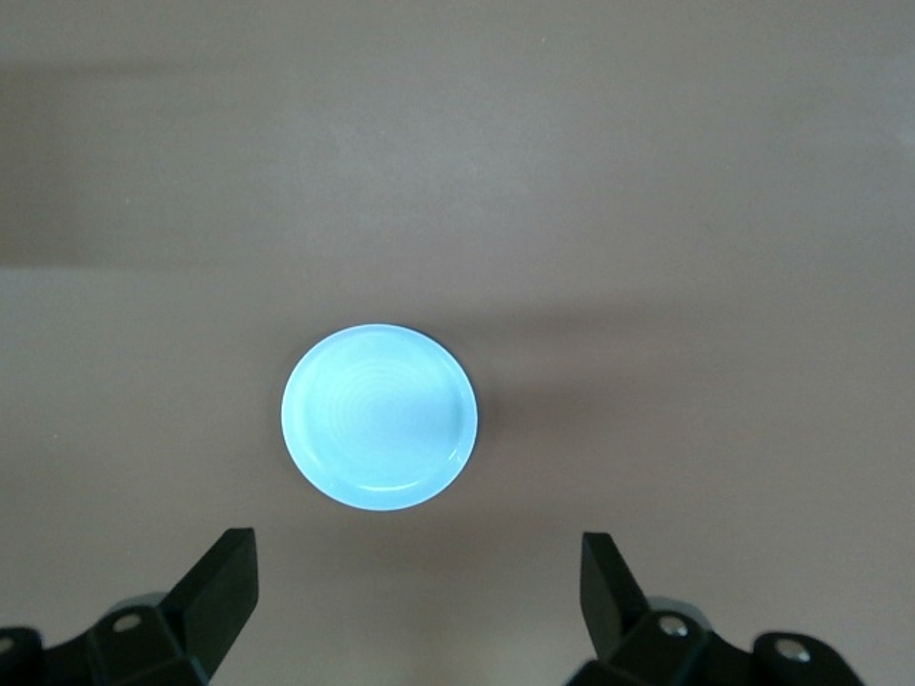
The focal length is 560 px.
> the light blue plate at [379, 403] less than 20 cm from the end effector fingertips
No.
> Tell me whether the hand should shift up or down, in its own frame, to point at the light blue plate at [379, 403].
Down.
